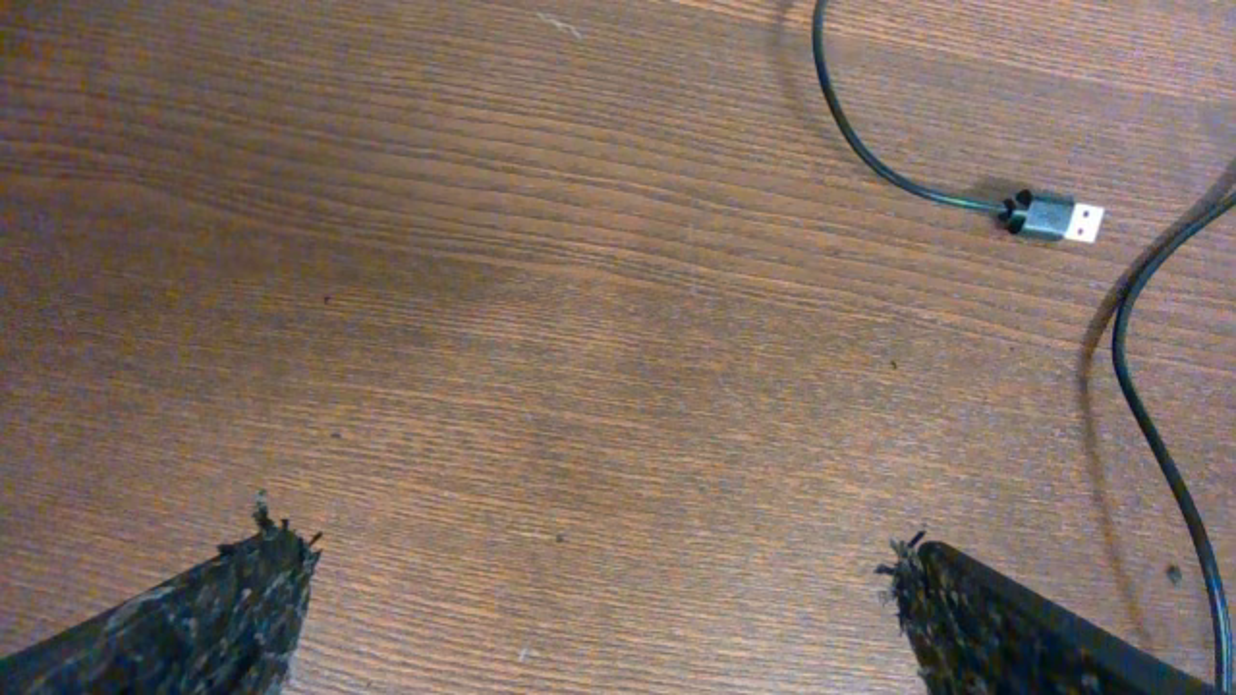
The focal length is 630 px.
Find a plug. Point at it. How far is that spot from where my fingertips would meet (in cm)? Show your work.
Where the fingertips would meet: pixel (613, 570), depth: about 9.5 cm
Plug: pixel (1045, 219), depth: about 20.9 cm
Forward = object depth - fingertip depth = 20.9 - 9.5 = 11.4 cm
Right of the fingertips: about 14.5 cm
Down from the fingertips: about -7.7 cm
Total distance = sqrt(forward^2 + right^2 + down^2) = sqrt(11.4^2 + 14.5^2 + (-7.7)^2) = 20.0 cm
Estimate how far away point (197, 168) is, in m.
0.20
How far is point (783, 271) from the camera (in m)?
0.21
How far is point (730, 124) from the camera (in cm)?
21.7
